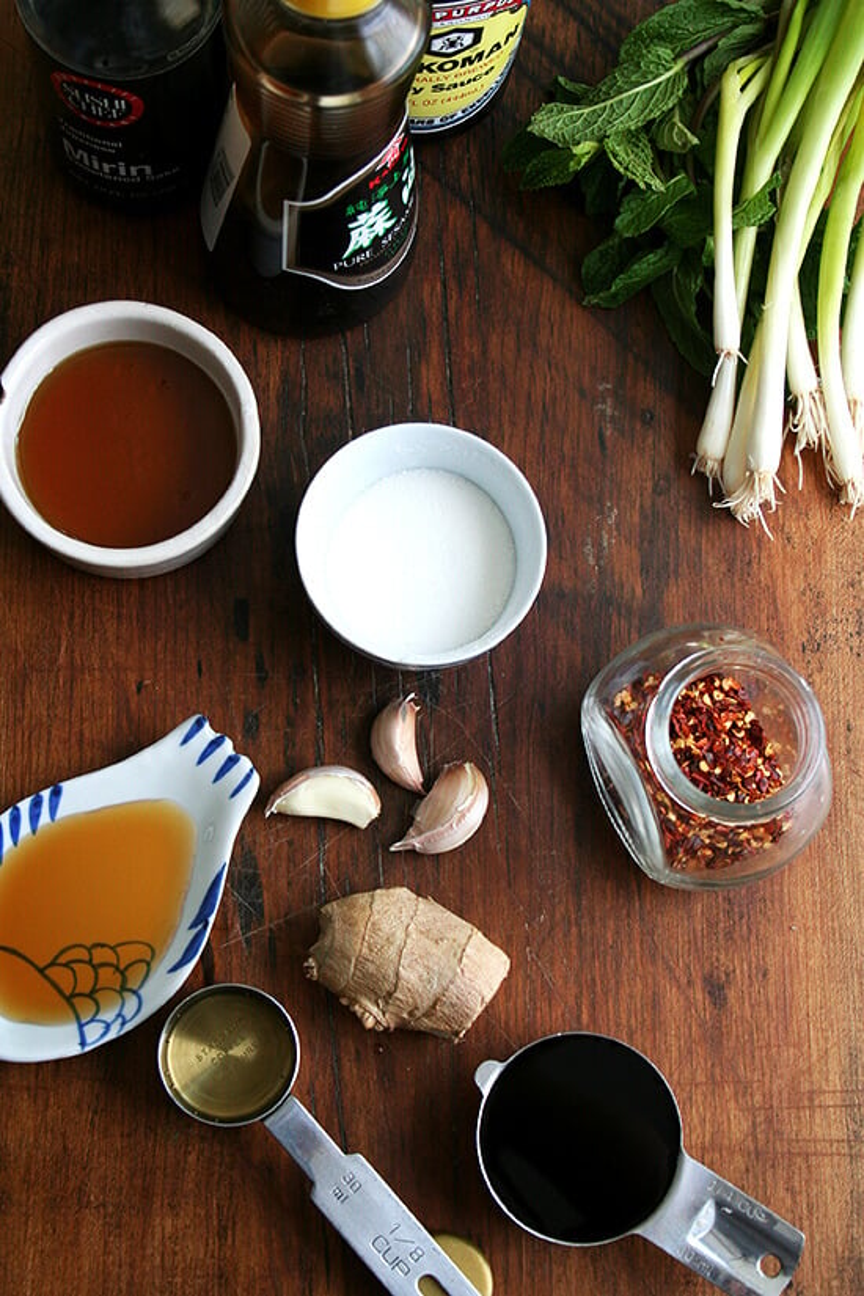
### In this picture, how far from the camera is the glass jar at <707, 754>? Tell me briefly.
Approximately 24.2 inches.

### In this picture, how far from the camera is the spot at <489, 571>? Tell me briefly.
Approximately 24.6 inches.

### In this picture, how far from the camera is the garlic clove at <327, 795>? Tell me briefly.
Approximately 24.3 inches.

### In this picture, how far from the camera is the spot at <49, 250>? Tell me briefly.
Approximately 25.3 inches.

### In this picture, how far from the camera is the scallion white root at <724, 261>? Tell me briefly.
Approximately 24.9 inches.

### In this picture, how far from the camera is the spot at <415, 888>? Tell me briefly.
Approximately 24.6 inches.

